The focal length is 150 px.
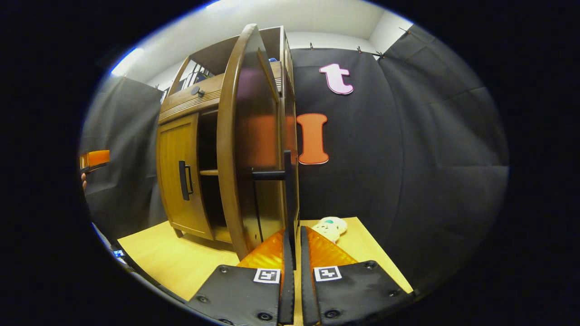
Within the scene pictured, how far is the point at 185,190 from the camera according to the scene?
0.384 meters

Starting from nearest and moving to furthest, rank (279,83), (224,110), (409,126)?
(224,110)
(279,83)
(409,126)

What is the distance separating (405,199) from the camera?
0.679m

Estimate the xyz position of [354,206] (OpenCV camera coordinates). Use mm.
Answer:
(387, 275, 797)

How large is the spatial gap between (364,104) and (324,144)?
1.318 ft

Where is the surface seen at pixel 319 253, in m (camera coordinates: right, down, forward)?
(0.021, 0.072, 0.087)

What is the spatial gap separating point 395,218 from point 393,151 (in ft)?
1.670

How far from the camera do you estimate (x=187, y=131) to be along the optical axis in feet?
1.336

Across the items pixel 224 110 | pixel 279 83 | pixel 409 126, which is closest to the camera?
pixel 224 110

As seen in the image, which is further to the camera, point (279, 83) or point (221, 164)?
point (279, 83)

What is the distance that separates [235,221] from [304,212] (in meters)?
0.791

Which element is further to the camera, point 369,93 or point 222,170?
point 369,93

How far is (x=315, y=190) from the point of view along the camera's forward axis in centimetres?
81.6

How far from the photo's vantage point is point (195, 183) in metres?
0.419

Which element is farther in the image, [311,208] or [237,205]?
[311,208]

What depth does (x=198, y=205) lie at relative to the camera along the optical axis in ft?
1.402

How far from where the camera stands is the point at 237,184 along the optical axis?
0.368ft

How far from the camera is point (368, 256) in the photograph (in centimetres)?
40.6

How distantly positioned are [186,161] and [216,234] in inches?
13.41

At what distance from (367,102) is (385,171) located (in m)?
0.491

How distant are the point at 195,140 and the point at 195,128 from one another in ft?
0.155

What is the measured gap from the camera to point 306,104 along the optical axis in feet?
2.534

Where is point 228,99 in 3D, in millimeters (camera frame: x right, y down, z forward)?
(-53, -65, 103)
